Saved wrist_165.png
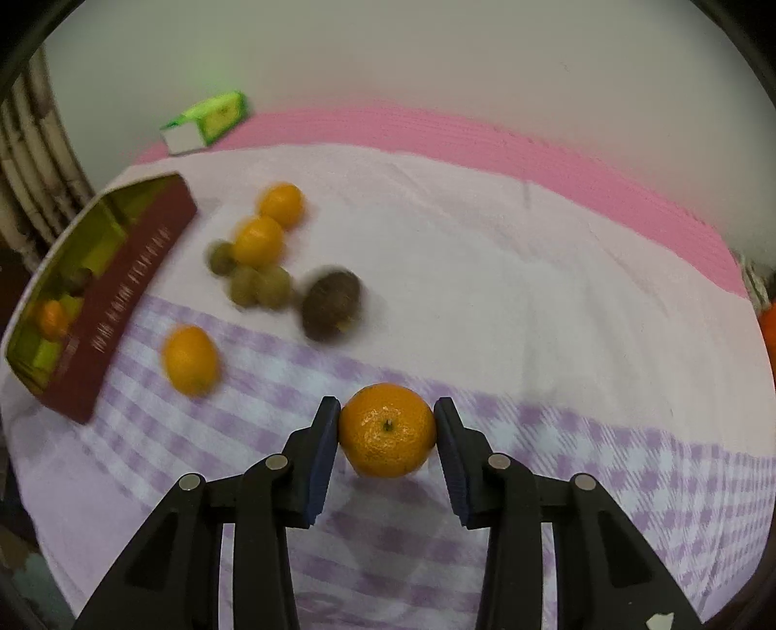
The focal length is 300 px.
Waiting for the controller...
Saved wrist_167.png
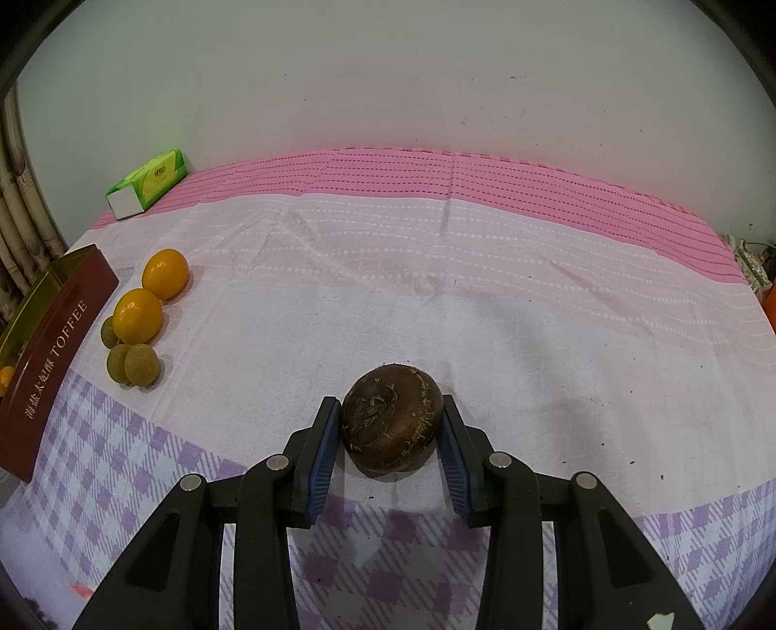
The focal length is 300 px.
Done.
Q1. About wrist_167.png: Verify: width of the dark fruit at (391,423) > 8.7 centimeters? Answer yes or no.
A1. No

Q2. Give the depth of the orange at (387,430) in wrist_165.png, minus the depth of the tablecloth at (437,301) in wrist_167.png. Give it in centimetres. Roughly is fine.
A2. -7

